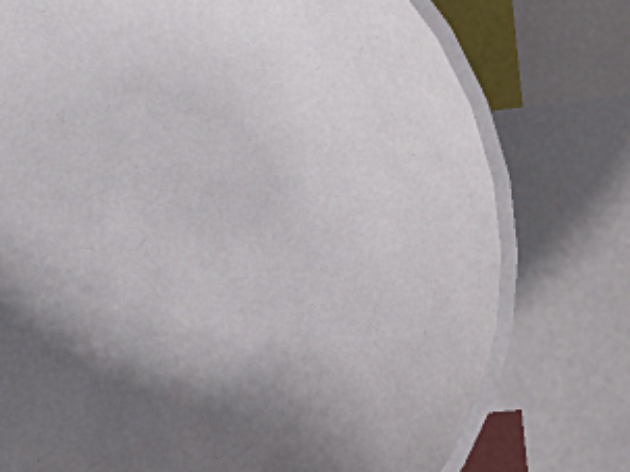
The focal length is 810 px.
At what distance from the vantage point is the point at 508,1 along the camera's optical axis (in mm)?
169

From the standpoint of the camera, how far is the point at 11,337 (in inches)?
7.78

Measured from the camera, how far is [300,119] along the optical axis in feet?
0.580

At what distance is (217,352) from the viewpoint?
19.0 cm

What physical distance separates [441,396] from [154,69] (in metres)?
0.093

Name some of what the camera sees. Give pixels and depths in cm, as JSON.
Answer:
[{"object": "bowl", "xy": [105, 219], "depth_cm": 18.8}]

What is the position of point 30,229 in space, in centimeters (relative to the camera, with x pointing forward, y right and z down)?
(19.2, -6.5, -0.2)

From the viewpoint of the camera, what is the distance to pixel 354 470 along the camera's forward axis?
0.173 metres

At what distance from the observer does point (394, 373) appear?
172 millimetres

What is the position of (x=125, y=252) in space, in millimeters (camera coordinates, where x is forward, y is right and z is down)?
(189, -43, 4)

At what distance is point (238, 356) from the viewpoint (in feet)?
0.623

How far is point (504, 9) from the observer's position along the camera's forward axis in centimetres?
17.0
